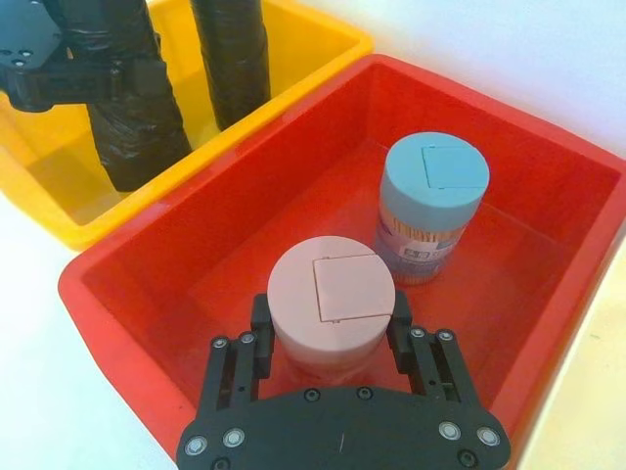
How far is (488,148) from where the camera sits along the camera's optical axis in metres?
0.24

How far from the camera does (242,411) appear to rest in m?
0.11

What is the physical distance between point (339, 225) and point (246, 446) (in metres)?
0.18

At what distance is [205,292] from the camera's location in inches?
9.33

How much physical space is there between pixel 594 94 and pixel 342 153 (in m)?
0.16

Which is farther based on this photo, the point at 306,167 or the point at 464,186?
the point at 306,167

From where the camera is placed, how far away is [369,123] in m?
0.30

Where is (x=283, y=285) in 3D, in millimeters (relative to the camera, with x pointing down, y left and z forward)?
(20, 13, 156)

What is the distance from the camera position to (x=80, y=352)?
0.725 ft

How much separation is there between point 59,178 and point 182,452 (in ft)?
0.89

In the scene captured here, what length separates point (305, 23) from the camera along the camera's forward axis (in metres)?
0.30

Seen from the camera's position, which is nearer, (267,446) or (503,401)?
(267,446)

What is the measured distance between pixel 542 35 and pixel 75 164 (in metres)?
0.34

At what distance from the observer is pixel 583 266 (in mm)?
164

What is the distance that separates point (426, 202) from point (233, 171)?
104mm

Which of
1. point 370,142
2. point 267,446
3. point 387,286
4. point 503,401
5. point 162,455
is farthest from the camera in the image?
point 370,142

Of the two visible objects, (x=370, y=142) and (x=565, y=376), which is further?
(x=370, y=142)

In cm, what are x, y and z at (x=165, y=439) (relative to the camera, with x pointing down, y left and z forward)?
(7.0, 5.1, 13.1)

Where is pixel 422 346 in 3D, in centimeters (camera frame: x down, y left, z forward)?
(4.1, -4.0, 14.3)

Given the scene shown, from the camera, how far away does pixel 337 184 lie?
0.28 m

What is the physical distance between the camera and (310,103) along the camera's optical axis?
23.5 centimetres

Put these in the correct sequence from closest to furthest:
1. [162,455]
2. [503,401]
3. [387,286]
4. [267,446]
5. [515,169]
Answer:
[267,446]
[503,401]
[387,286]
[162,455]
[515,169]

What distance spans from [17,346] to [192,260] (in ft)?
0.38
